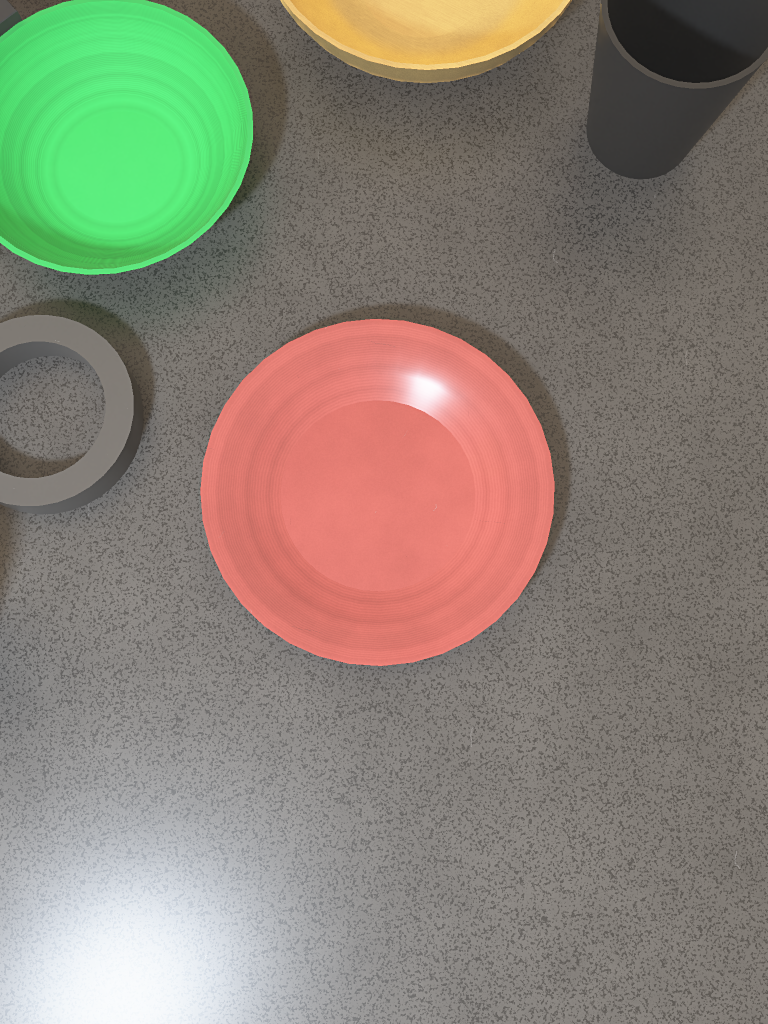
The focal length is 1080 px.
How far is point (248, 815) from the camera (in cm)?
56.4
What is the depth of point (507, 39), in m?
0.625
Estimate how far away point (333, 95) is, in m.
0.638
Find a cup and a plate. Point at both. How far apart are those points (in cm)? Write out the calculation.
Cup: at (677, 46), depth ≈ 60.1 cm
Plate: at (377, 492), depth ≈ 59.0 cm
Gap in the image plane ≈ 29.9 cm
Depth gap = 60.1 - 59.0 = 1.1 cm
Distance = √(gap in the image plane² + depth gap²) = √(29.9² + 1.1²) = 29.9 cm
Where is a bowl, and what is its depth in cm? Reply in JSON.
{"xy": [116, 135], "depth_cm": 63.0}
